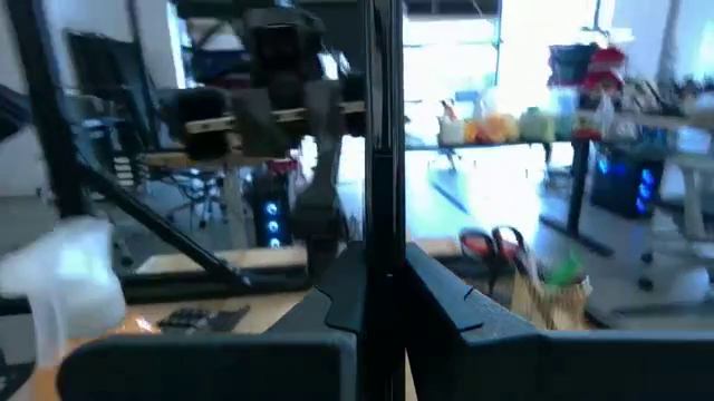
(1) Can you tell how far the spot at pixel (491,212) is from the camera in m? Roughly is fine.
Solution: 3.5 metres.
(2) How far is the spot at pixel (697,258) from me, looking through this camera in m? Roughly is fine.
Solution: 2.3 metres.
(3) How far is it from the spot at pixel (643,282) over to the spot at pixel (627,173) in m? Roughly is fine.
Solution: 1.4 metres.
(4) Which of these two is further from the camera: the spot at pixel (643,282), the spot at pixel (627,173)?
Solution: The spot at pixel (627,173).
